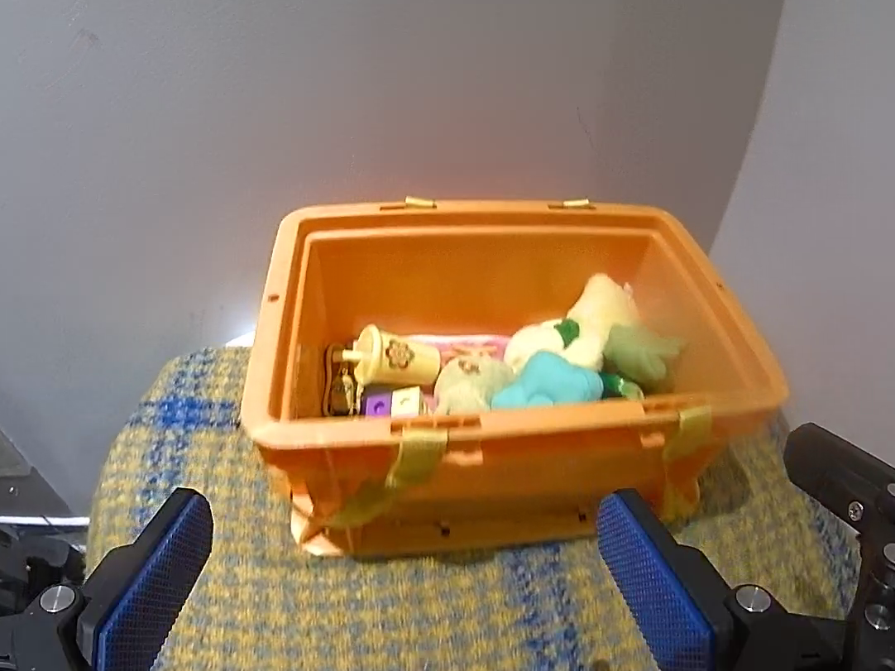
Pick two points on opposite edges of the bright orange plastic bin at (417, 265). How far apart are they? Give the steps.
Physical size ~ 23.1 cm
Edge pixels: (498, 201), (524, 542)
Size in the image = sqrt((524 - 498)**2 + (542 - 201)**2) = 342 px
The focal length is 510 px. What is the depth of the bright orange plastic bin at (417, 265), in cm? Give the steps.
Depth = focal length * physical size / size in the image = 510 * 23.1 / 342 = 34.4 cm
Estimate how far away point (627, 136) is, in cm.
35.3
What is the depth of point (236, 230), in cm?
42.5
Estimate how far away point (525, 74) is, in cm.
33.0
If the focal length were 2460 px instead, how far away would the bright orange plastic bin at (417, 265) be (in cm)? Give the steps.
Depth = focal length * physical size / size in the image = 2460 * 23.1 / 342 = 166.2 cm
